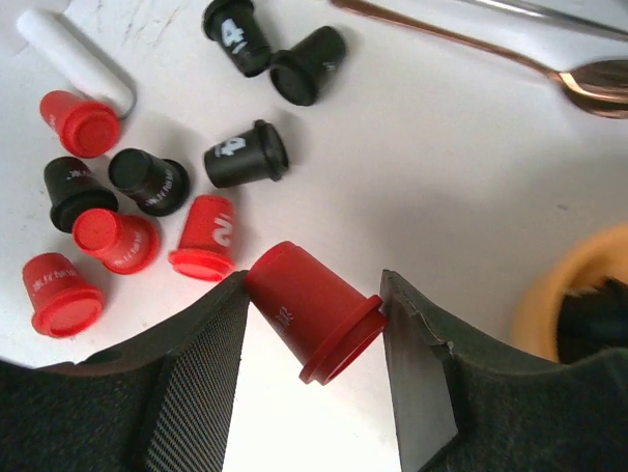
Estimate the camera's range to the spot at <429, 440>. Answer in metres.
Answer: 0.09 metres
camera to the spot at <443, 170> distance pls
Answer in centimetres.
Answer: 24 centimetres
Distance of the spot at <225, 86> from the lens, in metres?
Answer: 0.27 metres
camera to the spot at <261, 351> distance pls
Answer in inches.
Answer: 9 inches
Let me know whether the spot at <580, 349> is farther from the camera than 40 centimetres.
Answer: no
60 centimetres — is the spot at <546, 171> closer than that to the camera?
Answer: yes
